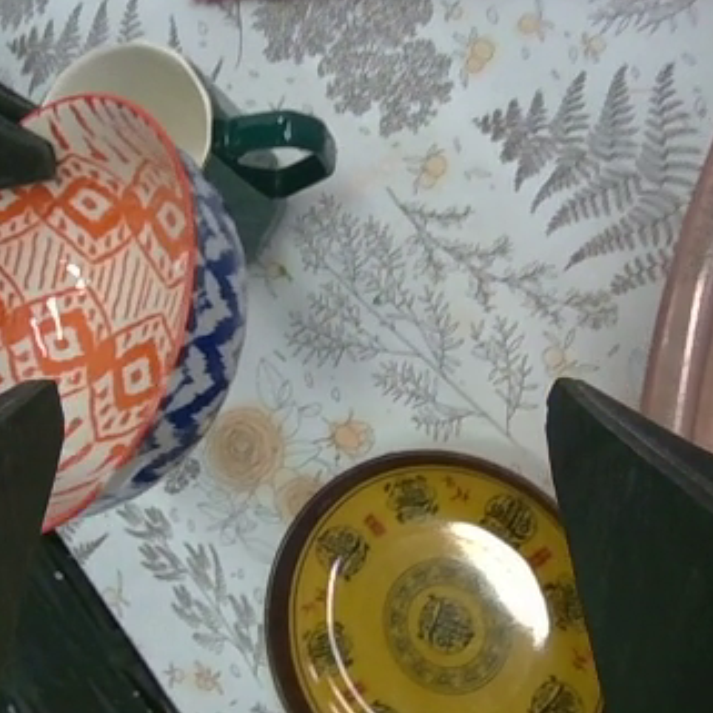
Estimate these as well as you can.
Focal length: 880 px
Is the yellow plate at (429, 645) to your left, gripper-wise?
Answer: No.
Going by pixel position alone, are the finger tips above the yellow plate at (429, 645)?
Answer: Yes.
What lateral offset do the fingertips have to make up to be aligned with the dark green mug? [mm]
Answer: Estimate: 28 mm to the left.
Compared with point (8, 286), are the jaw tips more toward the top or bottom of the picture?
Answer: The jaw tips are nearer the bottom of the picture than point (8, 286).
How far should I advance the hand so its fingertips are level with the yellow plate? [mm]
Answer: 41 mm from the fingertips.
